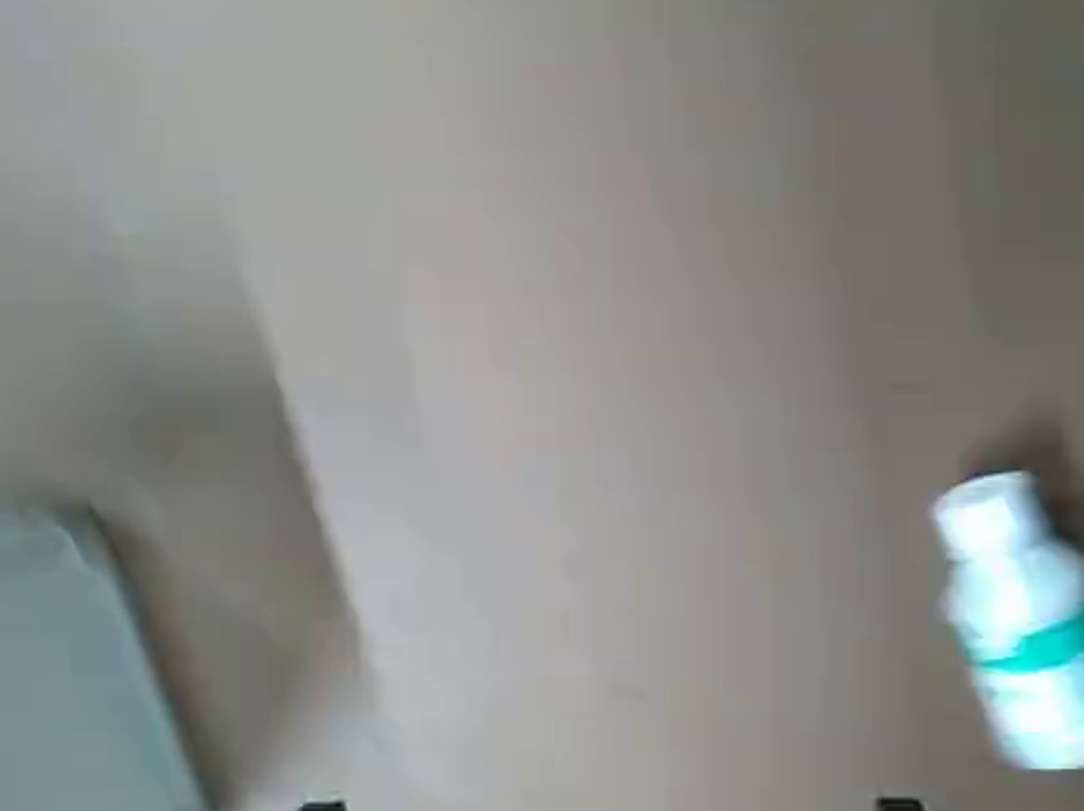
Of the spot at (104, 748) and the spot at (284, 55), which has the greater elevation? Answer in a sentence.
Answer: Of the spot at (104, 748) and the spot at (284, 55), the spot at (104, 748) is higher.
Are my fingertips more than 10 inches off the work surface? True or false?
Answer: False
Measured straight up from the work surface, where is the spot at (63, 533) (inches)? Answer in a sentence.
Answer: Relative to the work surface, the height of the spot at (63, 533) is 0.9 inches.
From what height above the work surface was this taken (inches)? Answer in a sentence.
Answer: The lens's height over the work surface is 13.0 inches.
